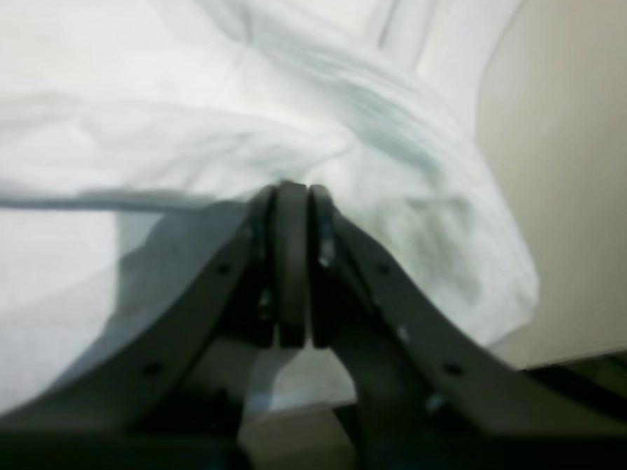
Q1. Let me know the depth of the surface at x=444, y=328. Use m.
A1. The depth is 0.07 m.

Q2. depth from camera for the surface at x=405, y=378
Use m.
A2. It's about 0.06 m away.

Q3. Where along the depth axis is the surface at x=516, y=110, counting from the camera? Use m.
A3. 0.14 m or so.

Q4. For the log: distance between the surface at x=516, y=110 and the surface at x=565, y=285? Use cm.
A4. ~9 cm

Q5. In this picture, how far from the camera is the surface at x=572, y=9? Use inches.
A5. Around 5 in.

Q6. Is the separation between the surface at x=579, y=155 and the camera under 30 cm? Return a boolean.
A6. True

